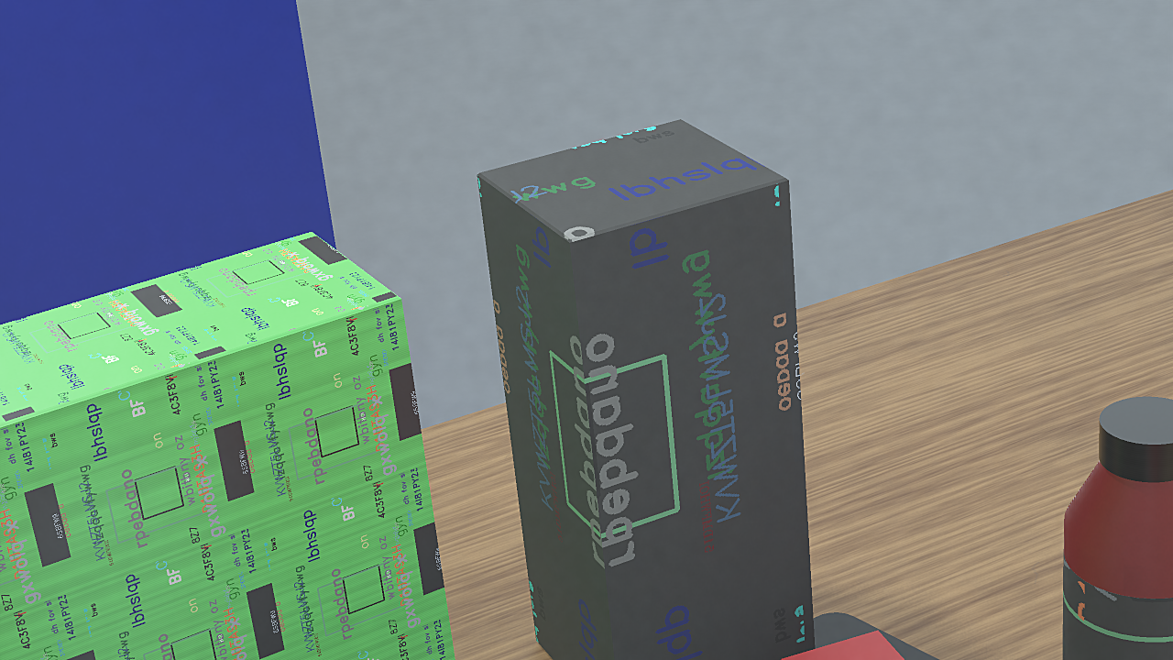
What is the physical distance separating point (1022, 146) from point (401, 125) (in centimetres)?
99.1

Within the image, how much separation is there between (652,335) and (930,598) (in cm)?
18.3

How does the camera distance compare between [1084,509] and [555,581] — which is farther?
[555,581]

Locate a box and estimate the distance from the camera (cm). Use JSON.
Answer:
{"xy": [653, 397], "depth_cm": 64.4}

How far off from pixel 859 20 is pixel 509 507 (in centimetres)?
283.4

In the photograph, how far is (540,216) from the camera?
628 millimetres

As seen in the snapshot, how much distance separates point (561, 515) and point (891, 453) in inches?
8.33

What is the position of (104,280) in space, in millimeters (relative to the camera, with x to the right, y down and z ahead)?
(-496, -51, 2103)

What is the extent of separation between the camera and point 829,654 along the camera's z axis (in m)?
0.664

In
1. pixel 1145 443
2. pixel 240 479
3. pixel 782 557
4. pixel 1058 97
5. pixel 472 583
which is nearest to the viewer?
pixel 240 479

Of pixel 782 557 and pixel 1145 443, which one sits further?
pixel 782 557

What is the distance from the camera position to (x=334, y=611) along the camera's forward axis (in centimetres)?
57.5

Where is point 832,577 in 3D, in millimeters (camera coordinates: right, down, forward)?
(92, 93, 768)

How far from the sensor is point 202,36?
2.059 metres

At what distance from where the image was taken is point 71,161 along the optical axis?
2043 mm

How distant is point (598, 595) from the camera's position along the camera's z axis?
672mm

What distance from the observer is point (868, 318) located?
3.155ft

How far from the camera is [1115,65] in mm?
3231
